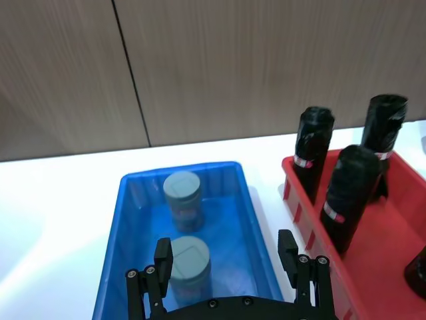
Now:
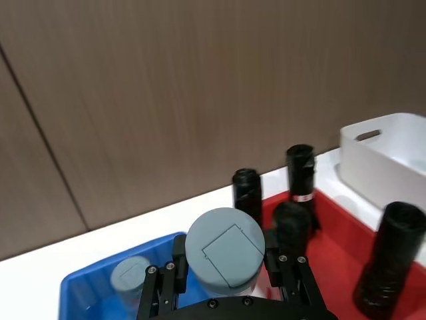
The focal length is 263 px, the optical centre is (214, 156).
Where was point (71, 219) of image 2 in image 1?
[136, 131]
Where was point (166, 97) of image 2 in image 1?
[246, 20]
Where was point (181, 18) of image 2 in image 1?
out of view
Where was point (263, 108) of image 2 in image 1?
[354, 51]
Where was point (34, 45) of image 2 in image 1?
out of view
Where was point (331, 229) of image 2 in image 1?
[399, 198]
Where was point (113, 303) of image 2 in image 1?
[161, 210]
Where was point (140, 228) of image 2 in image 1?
[195, 153]
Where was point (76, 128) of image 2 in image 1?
[153, 40]
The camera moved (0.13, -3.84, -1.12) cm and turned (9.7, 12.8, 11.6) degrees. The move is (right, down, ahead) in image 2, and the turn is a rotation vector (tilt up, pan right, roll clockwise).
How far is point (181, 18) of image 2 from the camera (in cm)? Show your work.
In image 1: out of view, so can't triangulate
Depth by eye ≈ 41.7 cm
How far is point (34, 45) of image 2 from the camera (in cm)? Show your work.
In image 1: out of view, so can't triangulate
Depth by eye ≈ 35.6 cm
